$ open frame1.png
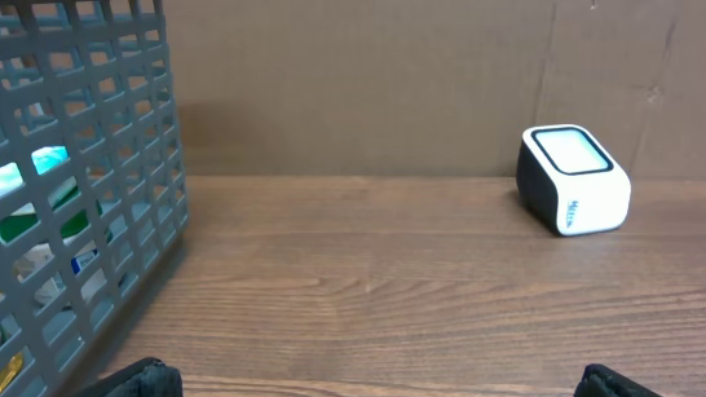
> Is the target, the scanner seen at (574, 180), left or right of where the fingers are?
Right.
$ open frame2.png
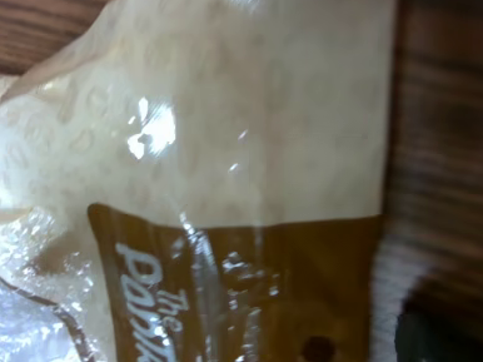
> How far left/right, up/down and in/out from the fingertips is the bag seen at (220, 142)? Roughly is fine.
Right by 0 cm, then up by 5 cm, then back by 0 cm.
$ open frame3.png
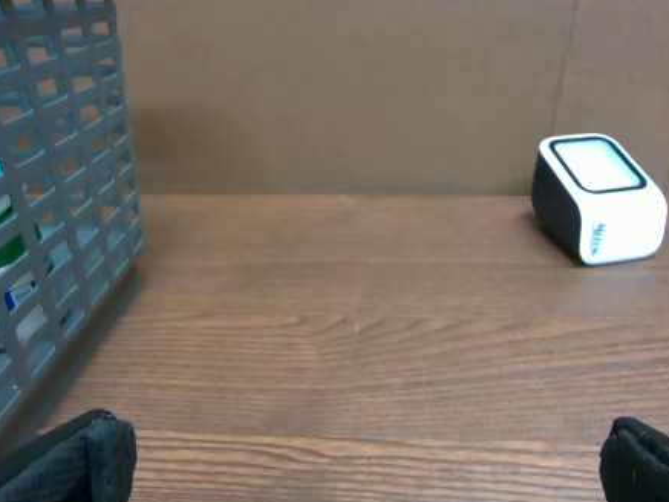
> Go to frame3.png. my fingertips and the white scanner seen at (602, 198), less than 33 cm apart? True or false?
False.
